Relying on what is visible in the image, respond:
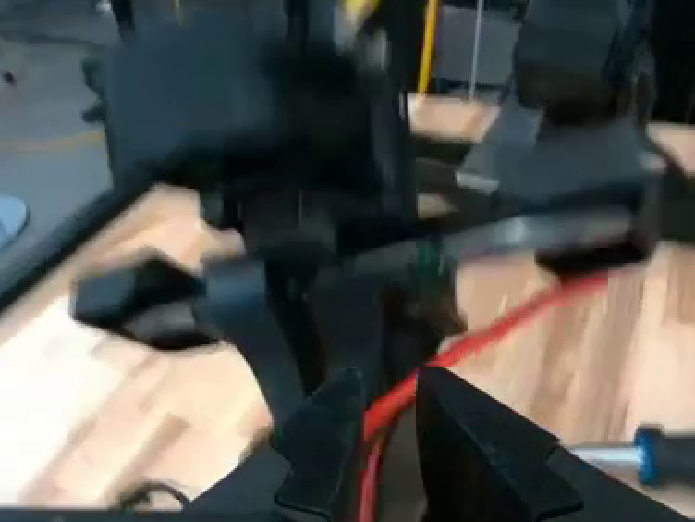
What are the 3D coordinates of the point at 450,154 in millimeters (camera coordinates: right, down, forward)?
(92, -96, 554)

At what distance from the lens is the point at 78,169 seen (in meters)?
2.388

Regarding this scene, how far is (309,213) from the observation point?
0.553 feet

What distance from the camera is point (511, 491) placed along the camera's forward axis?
6.2cm

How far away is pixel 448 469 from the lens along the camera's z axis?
3.21 inches

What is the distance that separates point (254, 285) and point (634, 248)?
0.110 meters

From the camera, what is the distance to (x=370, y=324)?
16.0 cm

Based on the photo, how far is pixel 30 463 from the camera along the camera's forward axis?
0.349 metres

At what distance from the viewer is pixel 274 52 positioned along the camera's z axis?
0.128 meters

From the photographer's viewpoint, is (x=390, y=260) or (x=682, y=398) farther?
(x=682, y=398)

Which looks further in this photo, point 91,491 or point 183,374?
point 183,374

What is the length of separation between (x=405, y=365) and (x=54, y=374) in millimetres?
321

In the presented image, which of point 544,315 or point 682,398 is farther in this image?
point 544,315

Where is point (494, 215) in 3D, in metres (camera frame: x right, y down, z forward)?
(0.040, -0.012, 0.166)

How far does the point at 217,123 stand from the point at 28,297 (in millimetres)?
418

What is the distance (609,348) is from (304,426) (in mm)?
358

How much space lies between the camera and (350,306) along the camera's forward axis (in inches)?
6.33
